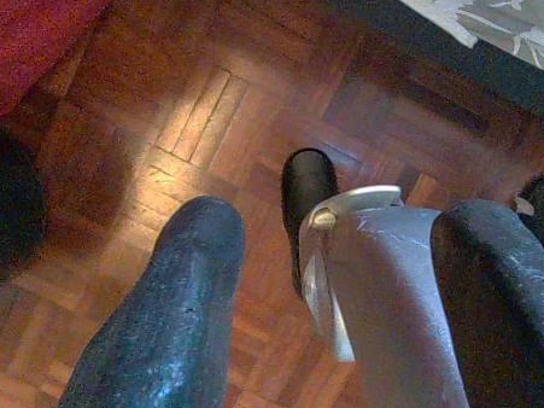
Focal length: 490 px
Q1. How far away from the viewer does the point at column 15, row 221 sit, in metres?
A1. 0.56 metres

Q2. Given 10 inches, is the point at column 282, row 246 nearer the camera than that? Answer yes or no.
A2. No

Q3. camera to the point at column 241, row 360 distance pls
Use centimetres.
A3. 67 centimetres

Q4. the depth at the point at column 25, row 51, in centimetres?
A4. 52 centimetres

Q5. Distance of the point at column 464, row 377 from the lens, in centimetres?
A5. 9 centimetres

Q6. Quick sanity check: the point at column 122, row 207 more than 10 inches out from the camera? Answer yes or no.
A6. Yes

